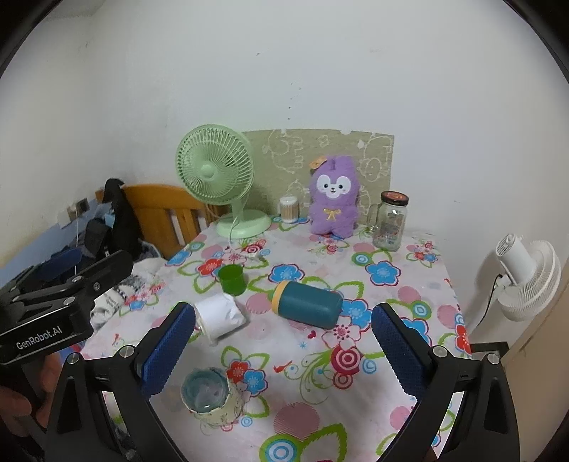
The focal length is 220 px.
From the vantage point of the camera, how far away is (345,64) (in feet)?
1.403

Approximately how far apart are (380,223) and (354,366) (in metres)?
0.355

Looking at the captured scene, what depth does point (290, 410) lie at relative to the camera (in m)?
0.228

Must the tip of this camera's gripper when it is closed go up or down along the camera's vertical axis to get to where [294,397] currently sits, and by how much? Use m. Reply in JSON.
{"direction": "down", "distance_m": 0.173}

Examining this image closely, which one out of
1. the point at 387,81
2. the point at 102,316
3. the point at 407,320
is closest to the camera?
the point at 407,320

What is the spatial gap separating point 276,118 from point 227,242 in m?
0.394

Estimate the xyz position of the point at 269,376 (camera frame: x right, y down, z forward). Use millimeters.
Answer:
(-20, 193, 276)

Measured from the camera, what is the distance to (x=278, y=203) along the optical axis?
2.231ft

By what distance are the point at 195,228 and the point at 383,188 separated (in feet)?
2.356

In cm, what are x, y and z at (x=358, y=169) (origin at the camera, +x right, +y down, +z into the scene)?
(21.8, -21.4, 58.1)

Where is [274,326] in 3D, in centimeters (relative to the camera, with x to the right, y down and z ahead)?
(-1.5, 14.3, 35.8)

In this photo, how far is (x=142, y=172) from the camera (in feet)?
2.681

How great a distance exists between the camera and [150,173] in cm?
81.0

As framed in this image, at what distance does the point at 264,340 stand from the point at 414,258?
0.414 meters

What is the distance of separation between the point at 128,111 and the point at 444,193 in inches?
50.13

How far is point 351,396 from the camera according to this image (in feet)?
0.775

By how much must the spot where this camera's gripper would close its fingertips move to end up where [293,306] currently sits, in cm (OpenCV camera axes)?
(1.6, 6.4, 21.0)

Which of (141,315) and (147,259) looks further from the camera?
(147,259)

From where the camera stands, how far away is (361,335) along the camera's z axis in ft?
1.064

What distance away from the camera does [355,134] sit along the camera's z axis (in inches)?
20.97

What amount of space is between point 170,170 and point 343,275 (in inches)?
29.93

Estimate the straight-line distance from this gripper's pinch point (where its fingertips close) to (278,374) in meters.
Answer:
0.215

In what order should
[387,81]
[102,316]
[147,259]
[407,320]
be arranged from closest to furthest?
[407,320] → [387,81] → [102,316] → [147,259]

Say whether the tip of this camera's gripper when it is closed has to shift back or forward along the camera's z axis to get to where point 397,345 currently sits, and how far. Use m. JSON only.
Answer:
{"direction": "back", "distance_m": 0.048}

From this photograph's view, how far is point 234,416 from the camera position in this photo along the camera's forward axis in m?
0.207

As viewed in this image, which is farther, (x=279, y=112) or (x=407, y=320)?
(x=279, y=112)

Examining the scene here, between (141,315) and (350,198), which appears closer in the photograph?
(141,315)
